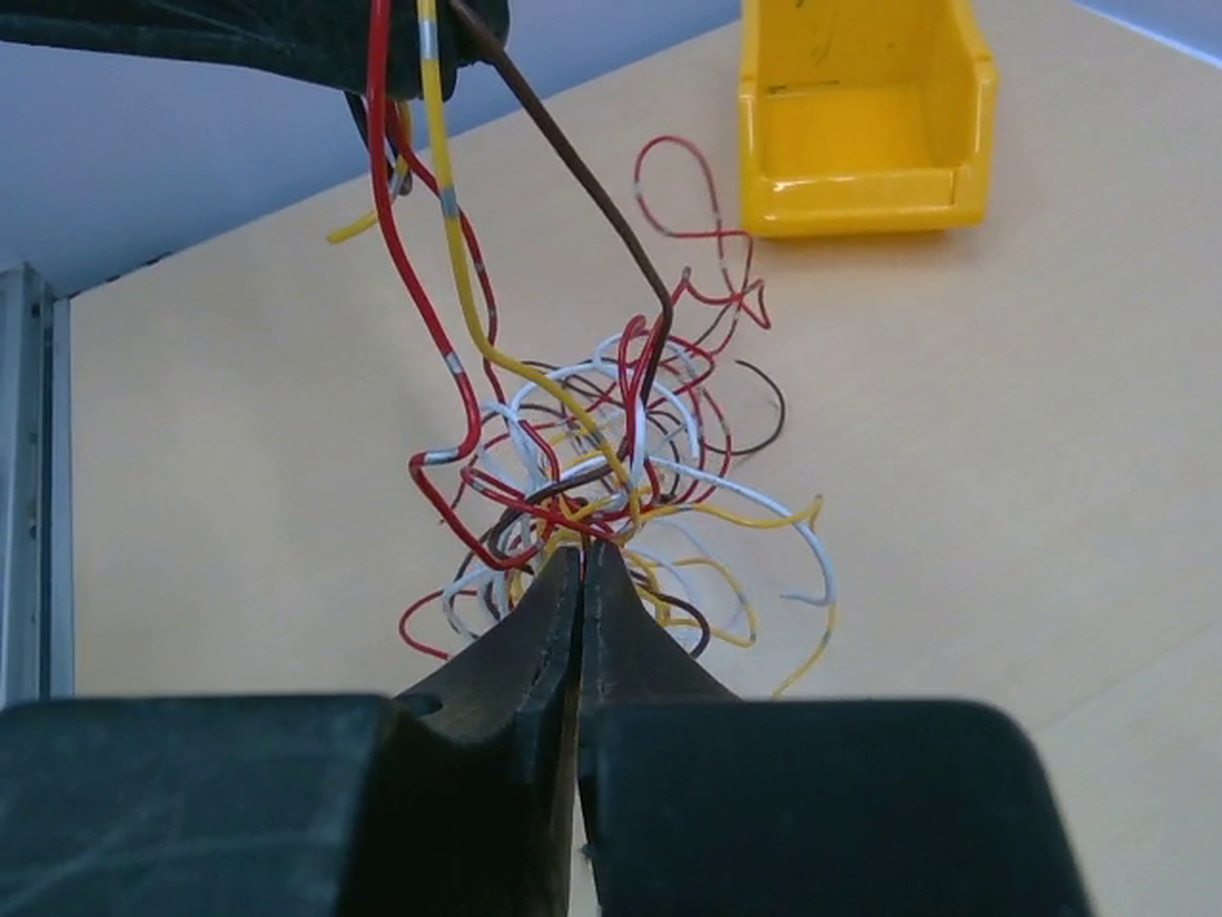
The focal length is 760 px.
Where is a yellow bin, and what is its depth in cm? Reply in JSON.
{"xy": [867, 96], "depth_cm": 47.9}
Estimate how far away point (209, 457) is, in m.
0.40
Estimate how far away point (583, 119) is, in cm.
52.7
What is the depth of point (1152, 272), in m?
0.36
